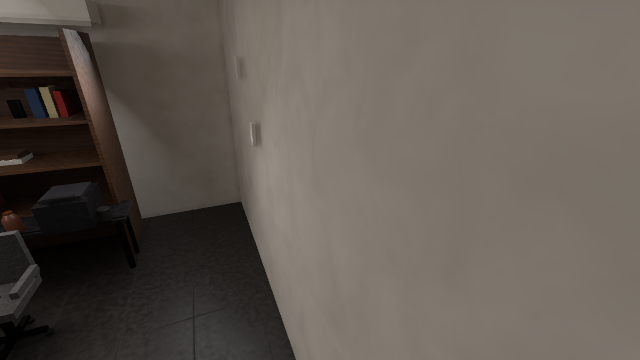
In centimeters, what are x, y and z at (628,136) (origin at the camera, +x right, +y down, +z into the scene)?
(34.6, -4.9, 31.0)

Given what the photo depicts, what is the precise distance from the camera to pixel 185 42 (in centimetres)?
359.4

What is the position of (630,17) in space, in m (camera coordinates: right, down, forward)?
(0.331, -0.173, 0.295)

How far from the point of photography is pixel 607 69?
31.7cm

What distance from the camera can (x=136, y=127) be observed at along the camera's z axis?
3742mm

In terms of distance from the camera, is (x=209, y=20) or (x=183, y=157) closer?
(x=209, y=20)

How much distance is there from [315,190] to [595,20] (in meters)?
1.037

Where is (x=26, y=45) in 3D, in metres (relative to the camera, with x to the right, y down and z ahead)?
(-2.984, -1.367, 2.811)

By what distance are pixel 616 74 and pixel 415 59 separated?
334 mm

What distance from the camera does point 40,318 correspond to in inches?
103.23

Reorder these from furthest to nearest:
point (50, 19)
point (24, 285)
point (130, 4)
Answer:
point (130, 4)
point (50, 19)
point (24, 285)

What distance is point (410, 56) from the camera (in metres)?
0.598

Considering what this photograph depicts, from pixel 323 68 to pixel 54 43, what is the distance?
351.0 cm

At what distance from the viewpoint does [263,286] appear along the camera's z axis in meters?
3.029

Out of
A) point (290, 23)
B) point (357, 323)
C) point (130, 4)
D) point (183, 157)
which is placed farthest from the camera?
point (183, 157)

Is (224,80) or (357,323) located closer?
(357,323)

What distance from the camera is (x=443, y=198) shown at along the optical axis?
1.876 feet

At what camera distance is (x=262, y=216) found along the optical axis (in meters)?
2.838

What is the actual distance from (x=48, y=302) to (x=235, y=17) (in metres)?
3.377

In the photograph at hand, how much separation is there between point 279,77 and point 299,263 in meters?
1.116

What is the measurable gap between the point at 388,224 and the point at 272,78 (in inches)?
49.76

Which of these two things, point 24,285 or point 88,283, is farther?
point 88,283

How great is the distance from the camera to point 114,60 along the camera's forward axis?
11.099 feet
